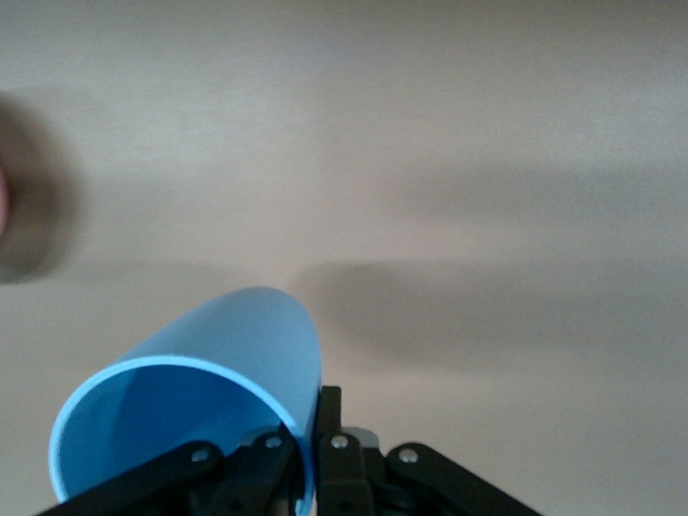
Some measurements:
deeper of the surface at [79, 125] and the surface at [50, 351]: surface at [50, 351]
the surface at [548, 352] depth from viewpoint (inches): 11.3
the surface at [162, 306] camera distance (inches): 11.8
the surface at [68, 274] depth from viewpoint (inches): 11.8
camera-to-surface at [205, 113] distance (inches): 10.3
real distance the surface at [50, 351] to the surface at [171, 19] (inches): 10.1
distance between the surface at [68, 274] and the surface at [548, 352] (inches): 13.6
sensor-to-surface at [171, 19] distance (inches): 9.8
